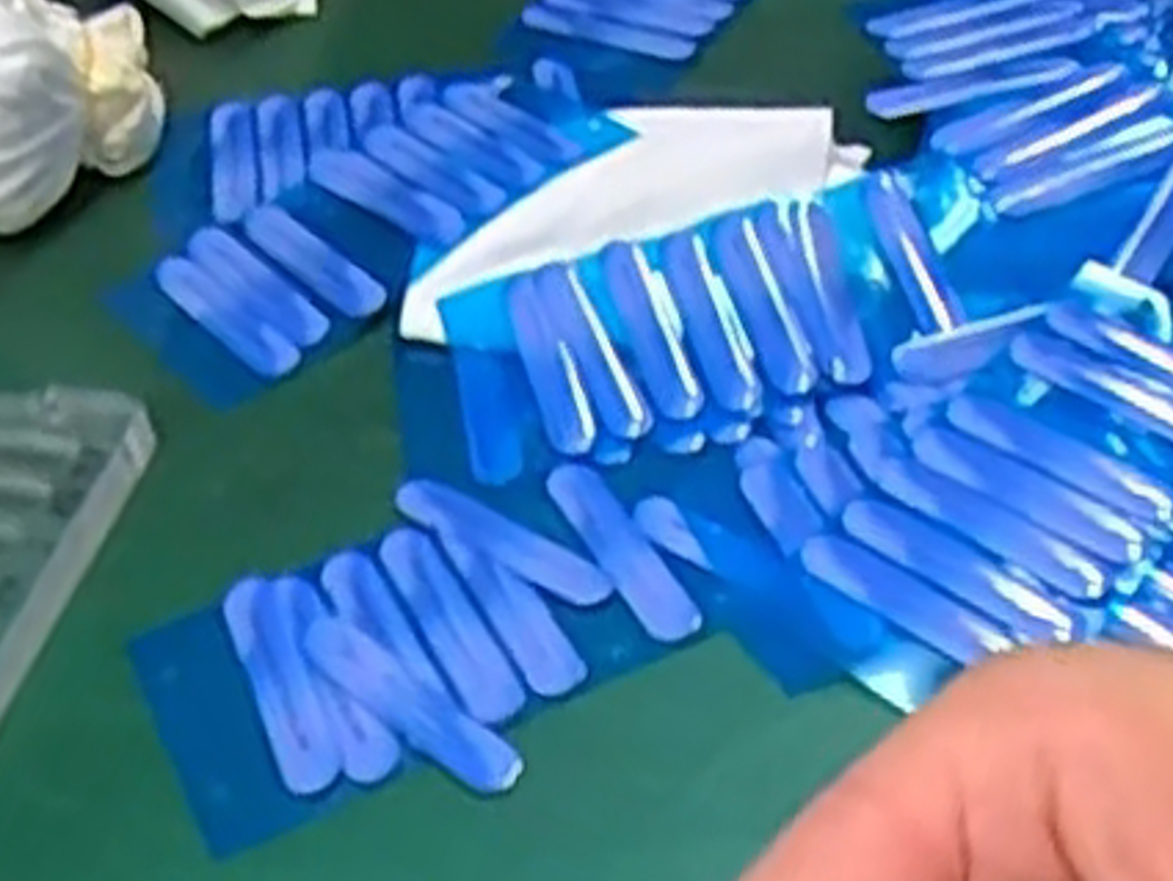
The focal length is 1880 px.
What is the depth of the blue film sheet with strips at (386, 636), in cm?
34.3
